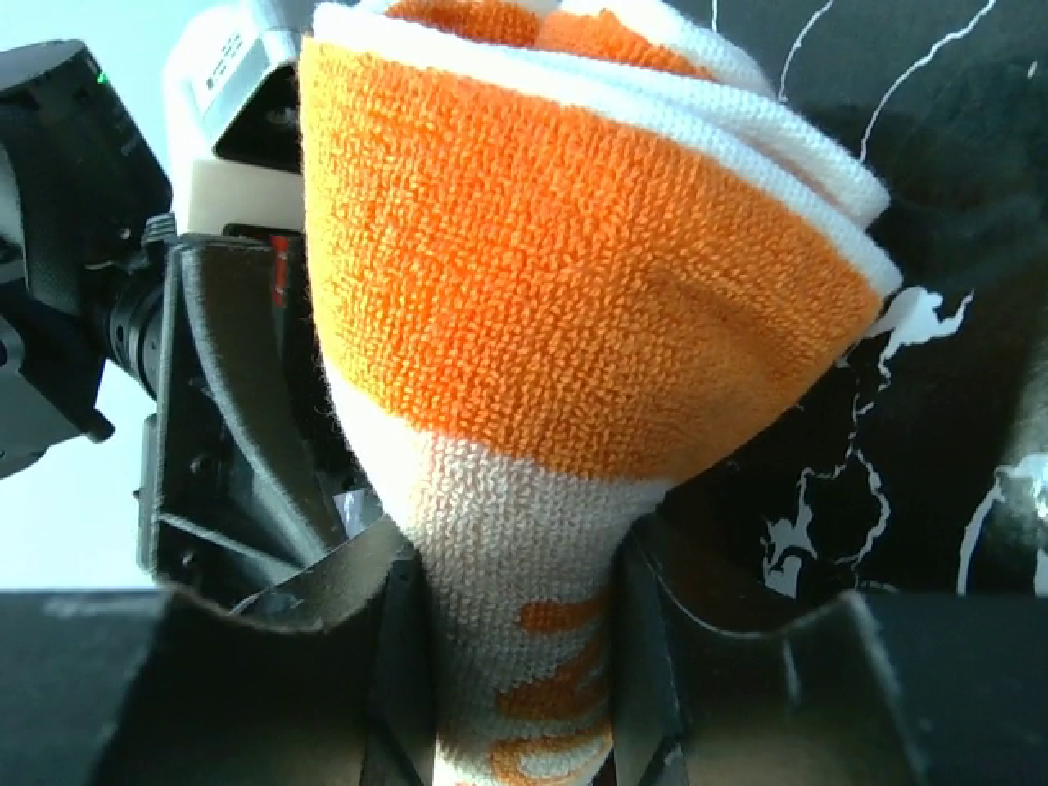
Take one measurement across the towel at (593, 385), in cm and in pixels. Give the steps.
Actual size ≈ 7.2 cm
Edge pixels: (334, 400), (821, 373)
Size in the image = √((821 − 334)² + (400 − 373)²) = 488 px
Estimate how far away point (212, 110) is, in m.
0.172
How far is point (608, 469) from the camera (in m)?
0.088
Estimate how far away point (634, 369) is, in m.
0.080
